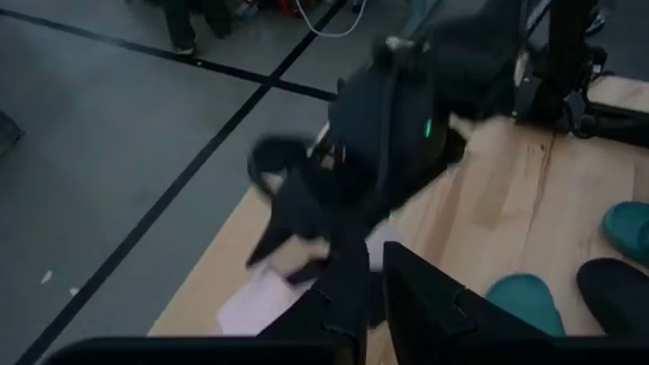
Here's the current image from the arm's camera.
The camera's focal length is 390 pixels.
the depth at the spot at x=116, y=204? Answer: around 1.88 meters
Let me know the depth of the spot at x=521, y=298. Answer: around 0.50 meters
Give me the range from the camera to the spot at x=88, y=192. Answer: around 1.95 meters
